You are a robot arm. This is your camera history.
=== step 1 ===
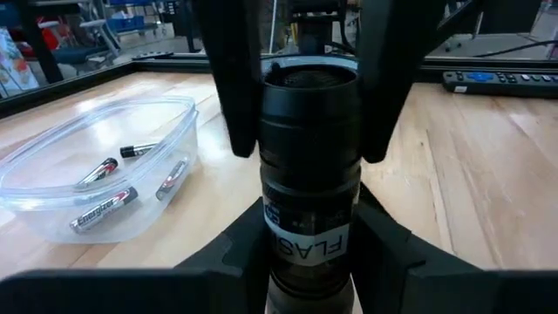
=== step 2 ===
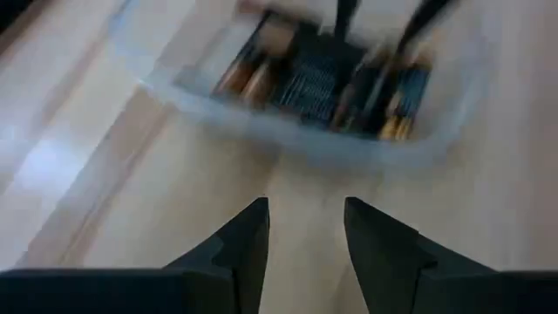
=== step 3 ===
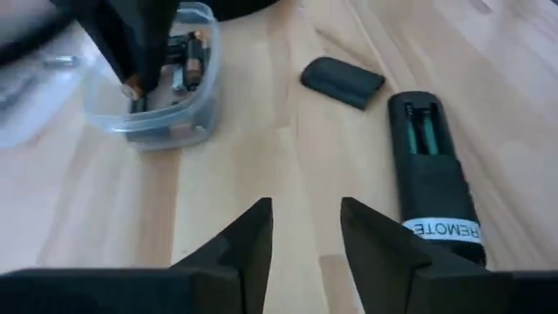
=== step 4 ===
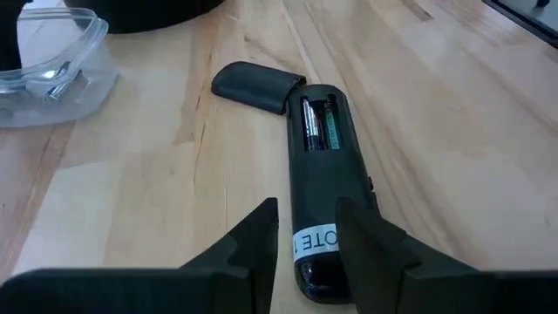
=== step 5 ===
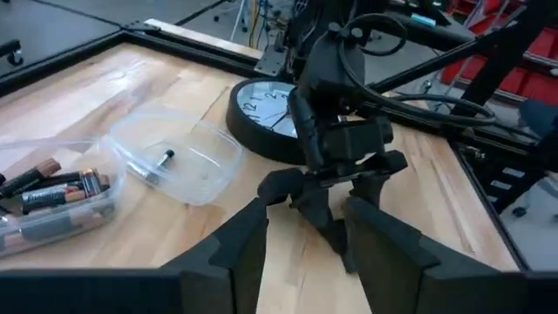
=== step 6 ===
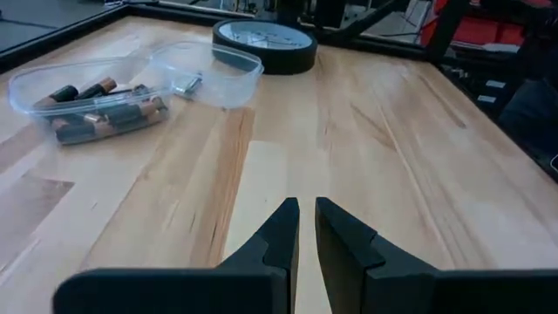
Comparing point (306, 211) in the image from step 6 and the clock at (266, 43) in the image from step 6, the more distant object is the clock at (266, 43) in the image from step 6.
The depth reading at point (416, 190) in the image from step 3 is 6.7 in.
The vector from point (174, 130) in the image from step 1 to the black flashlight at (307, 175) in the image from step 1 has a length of 6.3 in.
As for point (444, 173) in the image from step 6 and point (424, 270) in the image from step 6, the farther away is point (444, 173) in the image from step 6.
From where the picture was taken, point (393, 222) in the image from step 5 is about 3.2 in away.
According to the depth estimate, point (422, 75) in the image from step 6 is 22.3 in from the camera.
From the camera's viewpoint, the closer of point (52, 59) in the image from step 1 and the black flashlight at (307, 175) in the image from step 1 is the black flashlight at (307, 175) in the image from step 1.
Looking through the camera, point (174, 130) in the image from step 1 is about 8.0 in away.
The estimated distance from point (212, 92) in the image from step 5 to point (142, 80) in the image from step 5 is 4.7 in.
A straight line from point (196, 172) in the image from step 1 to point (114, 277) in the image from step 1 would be 8.0 in long.
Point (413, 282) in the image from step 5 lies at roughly 2.4 in from the camera.
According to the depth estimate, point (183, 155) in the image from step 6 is 11.1 in from the camera.
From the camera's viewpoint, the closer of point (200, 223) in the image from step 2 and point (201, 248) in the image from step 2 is point (201, 248) in the image from step 2.
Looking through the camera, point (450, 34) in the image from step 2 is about 6.6 in away.
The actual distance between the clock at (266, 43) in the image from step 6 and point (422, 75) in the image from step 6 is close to 12.7 in.
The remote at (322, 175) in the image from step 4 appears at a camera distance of 5.5 in.
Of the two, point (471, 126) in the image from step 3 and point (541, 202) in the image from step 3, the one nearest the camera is point (541, 202) in the image from step 3.
